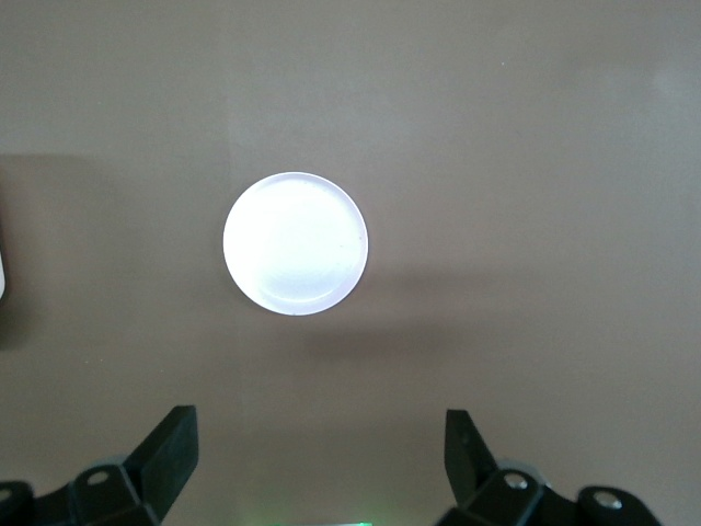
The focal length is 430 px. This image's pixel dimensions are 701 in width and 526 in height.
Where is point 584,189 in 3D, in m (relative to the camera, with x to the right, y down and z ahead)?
(0.306, -0.100, 0.557)

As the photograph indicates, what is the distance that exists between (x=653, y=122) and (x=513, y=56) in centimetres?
20.4

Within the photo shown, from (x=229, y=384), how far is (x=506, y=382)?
0.394 metres

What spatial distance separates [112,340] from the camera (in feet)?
1.914

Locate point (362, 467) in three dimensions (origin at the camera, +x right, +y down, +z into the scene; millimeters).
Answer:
(13, 299, 622)

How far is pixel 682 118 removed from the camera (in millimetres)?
543

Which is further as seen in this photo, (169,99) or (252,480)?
(252,480)

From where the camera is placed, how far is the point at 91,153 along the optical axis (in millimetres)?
538

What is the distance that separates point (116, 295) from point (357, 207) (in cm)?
34.8

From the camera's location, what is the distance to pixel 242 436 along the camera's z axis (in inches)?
24.06

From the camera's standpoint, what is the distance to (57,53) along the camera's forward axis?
51.7 centimetres

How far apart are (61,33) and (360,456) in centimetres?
68.1

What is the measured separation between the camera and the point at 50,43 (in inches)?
20.26

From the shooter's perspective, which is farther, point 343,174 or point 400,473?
point 400,473

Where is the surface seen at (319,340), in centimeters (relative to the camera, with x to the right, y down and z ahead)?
(-4.7, 10.4, 58.7)

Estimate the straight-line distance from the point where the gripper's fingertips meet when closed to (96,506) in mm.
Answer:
83

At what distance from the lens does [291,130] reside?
538mm

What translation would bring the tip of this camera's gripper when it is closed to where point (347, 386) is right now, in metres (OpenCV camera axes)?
(0.003, 0.112, 0.436)

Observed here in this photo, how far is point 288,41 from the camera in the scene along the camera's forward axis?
20.41 inches

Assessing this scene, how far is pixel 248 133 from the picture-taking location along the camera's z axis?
1.764 ft

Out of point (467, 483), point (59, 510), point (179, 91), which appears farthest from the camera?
point (179, 91)

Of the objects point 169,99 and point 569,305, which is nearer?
point 169,99

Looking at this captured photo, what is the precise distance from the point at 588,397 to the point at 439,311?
25.7 centimetres

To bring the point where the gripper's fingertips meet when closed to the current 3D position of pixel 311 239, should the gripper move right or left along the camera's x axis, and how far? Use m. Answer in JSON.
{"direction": "left", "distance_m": 0.044}

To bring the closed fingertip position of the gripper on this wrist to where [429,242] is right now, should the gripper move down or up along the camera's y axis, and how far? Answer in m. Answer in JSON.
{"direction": "up", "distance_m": 0.089}

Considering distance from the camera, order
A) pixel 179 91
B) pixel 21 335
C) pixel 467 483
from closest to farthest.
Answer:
pixel 467 483 → pixel 179 91 → pixel 21 335

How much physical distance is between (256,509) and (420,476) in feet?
0.820
